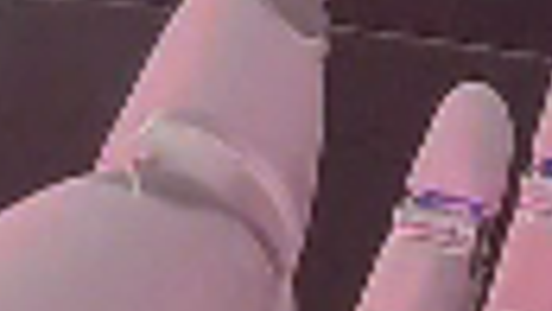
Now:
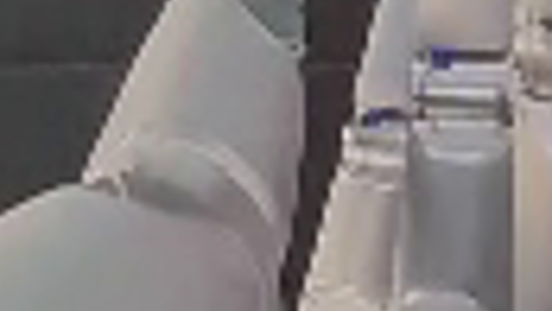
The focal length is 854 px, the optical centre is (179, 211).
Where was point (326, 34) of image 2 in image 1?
[368, 9]
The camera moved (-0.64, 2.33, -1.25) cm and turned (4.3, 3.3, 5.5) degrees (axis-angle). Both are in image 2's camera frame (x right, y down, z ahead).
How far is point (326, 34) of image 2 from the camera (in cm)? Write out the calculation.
In image 1: (368, 9)
Lens distortion: too large to triangulate
Estimated depth ≈ 79.2 cm
